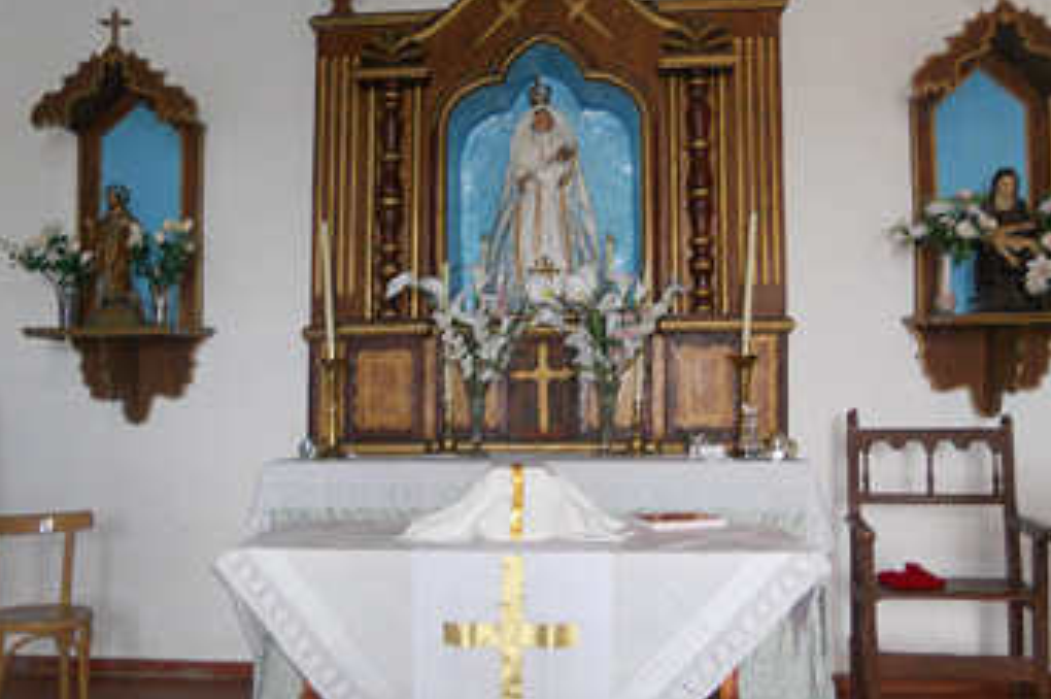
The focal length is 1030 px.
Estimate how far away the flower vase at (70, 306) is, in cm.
476.2
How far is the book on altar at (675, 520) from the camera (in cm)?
293.4
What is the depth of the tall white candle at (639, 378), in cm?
447.7
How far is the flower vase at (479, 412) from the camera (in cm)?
436.7
